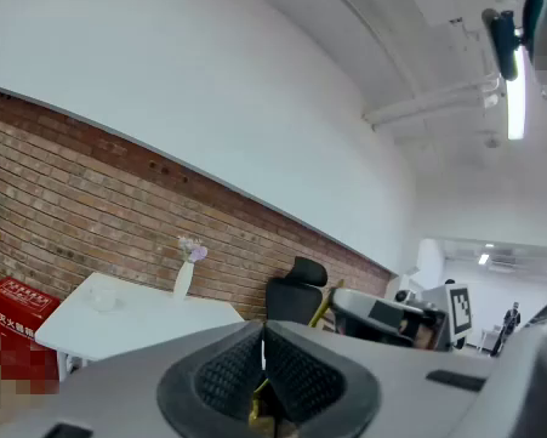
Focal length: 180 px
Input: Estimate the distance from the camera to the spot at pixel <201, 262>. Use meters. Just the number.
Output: 1.03
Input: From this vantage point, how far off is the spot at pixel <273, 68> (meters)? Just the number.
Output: 1.14
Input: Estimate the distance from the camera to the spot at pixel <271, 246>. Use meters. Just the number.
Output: 1.31
